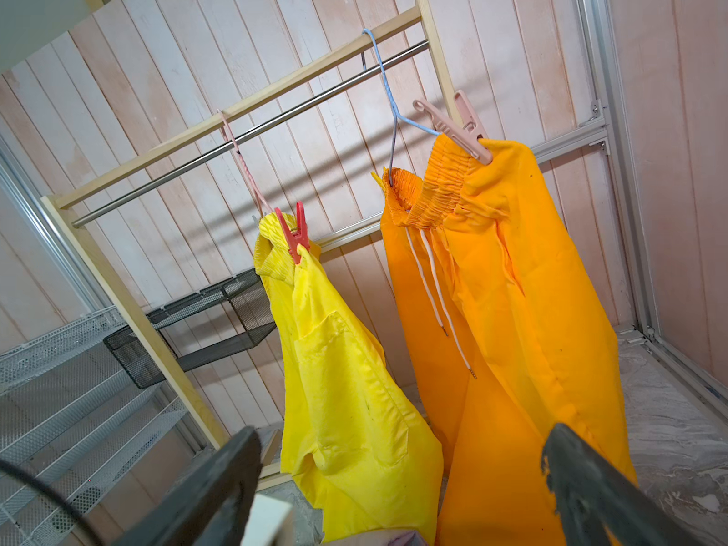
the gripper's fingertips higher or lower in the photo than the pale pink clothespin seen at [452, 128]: Lower.
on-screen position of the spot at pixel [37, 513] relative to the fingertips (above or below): Below.
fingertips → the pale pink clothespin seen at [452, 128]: 22.7 centimeters.
